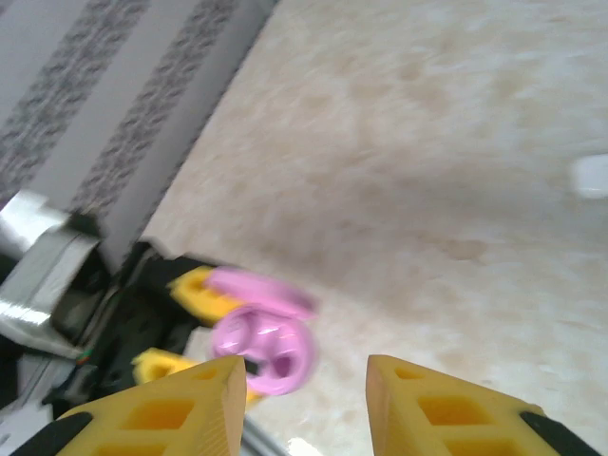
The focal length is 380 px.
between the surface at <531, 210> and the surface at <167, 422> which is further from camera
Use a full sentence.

Seen from the camera, of the surface at <531, 210> and the surface at <167, 422> the further one is the surface at <531, 210>.

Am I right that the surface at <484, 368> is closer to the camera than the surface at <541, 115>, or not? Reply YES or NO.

YES

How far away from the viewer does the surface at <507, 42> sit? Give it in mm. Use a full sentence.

The depth of the surface at <507, 42> is 469 millimetres.

